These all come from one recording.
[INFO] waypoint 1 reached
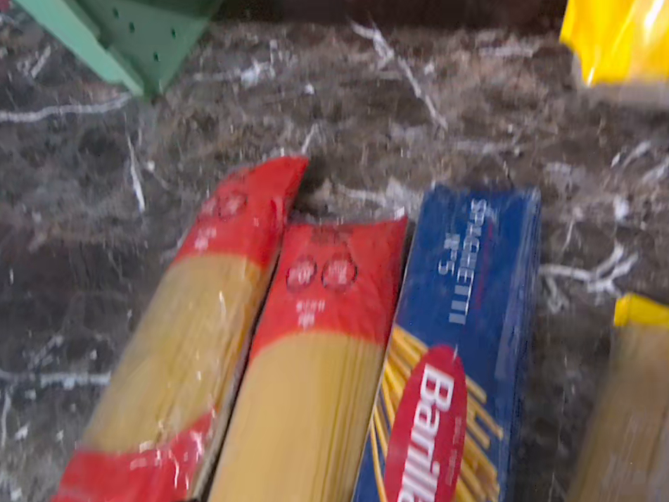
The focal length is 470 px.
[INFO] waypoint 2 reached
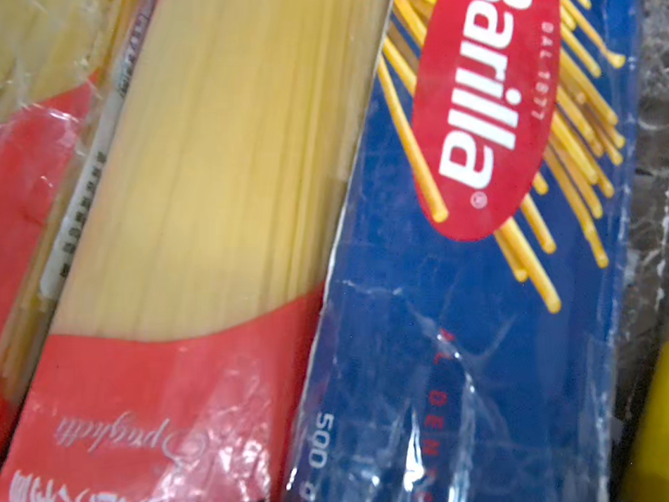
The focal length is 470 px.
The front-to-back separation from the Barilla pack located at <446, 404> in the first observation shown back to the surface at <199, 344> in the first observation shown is 7.8 cm.
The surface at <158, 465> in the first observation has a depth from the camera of 26.1 cm.
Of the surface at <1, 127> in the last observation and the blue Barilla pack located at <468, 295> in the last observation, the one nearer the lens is the blue Barilla pack located at <468, 295> in the last observation.
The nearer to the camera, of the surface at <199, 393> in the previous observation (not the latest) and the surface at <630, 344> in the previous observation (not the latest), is the surface at <630, 344> in the previous observation (not the latest).
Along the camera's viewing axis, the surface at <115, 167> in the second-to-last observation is 44.5 cm out.
